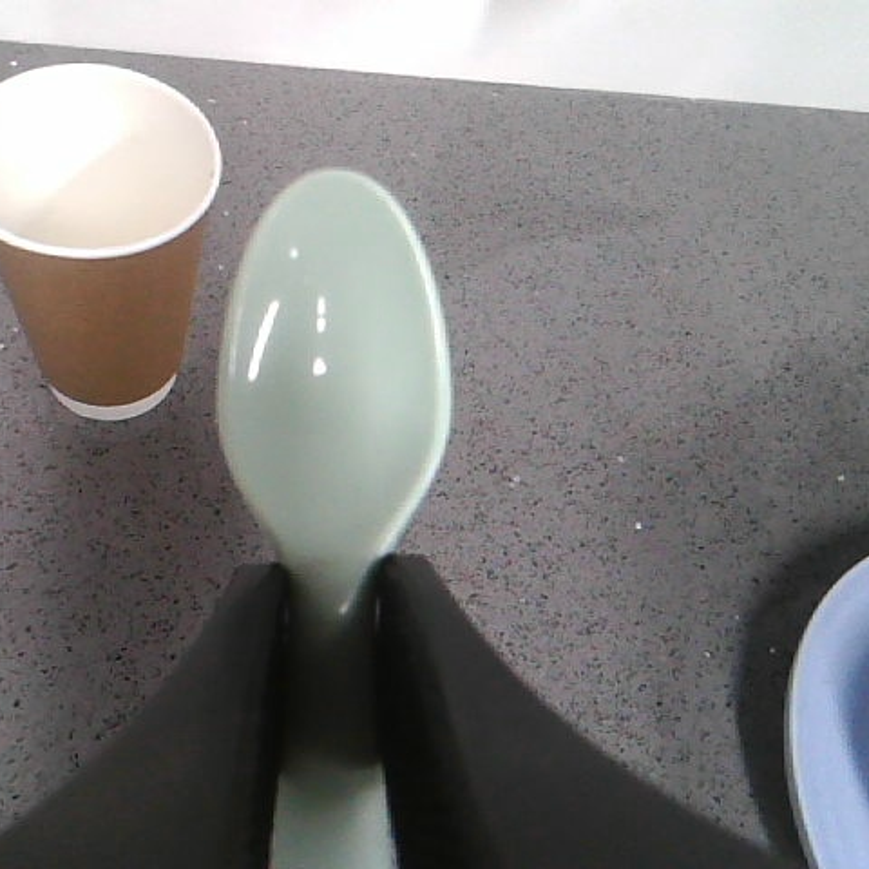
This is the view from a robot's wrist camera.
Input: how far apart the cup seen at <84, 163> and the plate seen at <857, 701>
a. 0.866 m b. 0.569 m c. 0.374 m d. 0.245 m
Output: c
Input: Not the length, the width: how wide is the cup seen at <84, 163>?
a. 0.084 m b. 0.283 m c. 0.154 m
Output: a
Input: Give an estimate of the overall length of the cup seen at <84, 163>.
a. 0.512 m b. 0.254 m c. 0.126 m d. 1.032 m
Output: c
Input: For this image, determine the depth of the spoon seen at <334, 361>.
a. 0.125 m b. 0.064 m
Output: a
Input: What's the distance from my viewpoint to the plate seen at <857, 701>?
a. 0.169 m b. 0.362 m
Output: b
